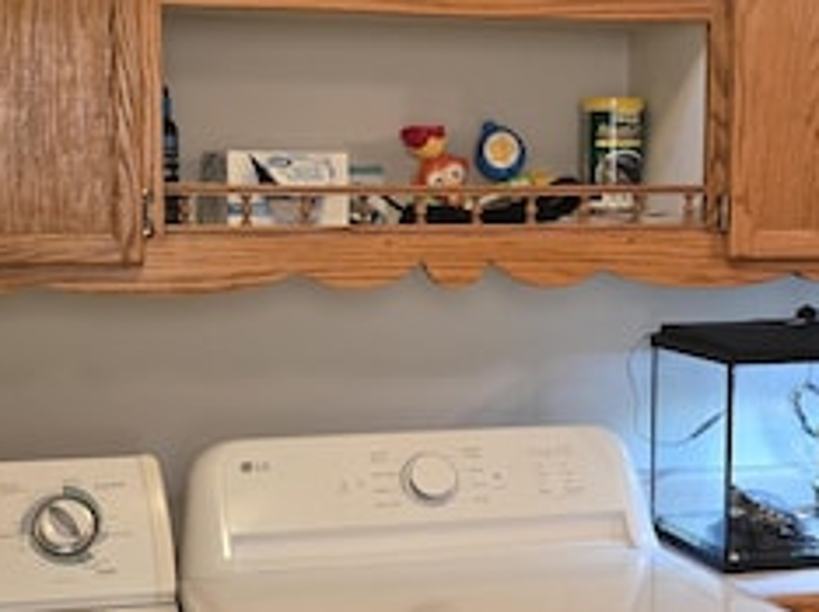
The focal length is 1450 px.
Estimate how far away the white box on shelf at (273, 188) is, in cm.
197.7
